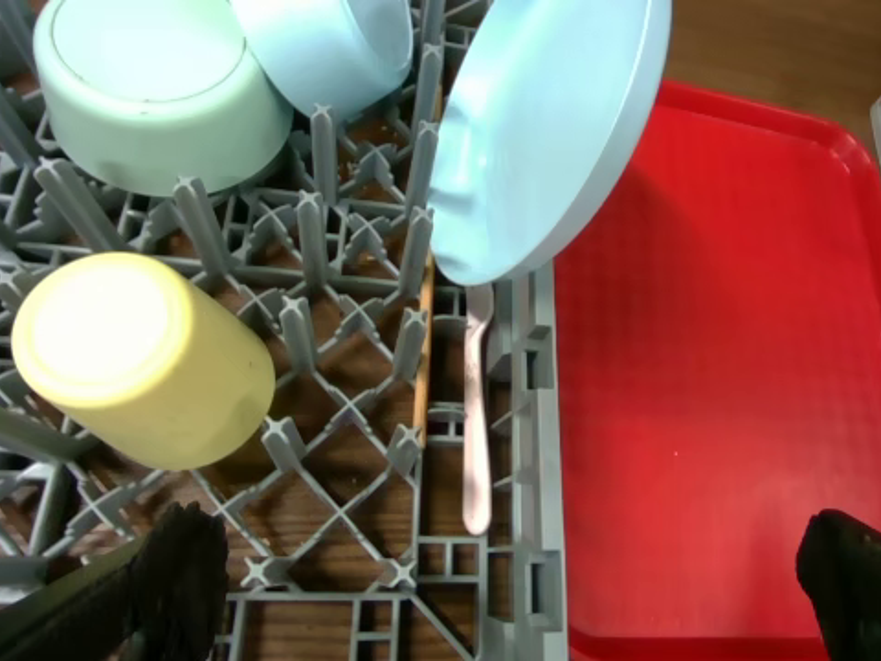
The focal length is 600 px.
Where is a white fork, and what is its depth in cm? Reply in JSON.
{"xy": [476, 432], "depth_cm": 31.5}
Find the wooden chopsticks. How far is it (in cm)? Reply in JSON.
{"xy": [423, 384], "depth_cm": 31.4}
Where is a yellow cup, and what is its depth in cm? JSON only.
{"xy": [138, 358], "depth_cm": 19.7}
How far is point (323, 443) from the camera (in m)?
0.32
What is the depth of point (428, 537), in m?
0.30
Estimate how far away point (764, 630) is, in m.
0.34
